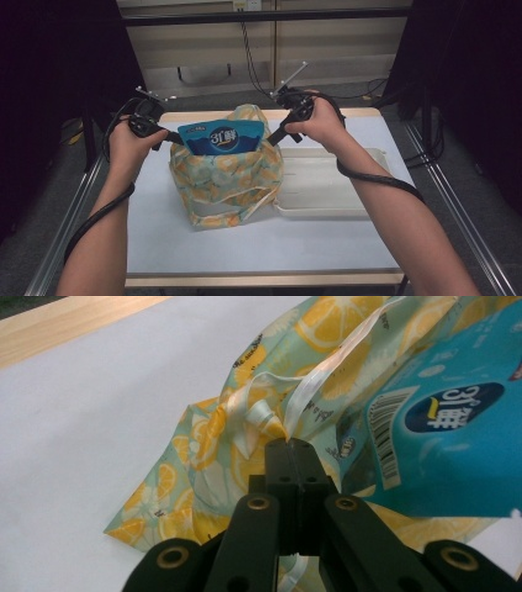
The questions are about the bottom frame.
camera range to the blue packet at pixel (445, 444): 9.0 centimeters
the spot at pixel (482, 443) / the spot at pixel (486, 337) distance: 6.4 centimeters
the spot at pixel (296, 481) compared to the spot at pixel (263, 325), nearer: The spot at pixel (296, 481)
